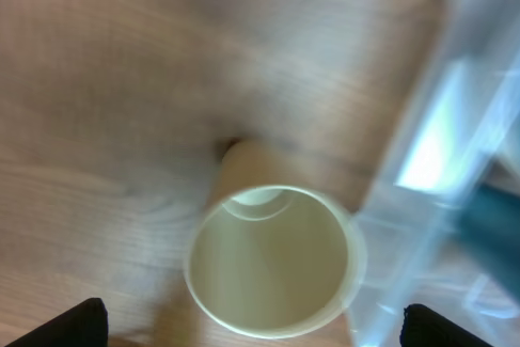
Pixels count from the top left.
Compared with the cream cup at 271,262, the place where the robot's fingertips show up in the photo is lower.
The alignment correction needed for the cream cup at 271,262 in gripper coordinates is 10 mm to the right and 86 mm down.
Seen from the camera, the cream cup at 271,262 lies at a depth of 256 mm.
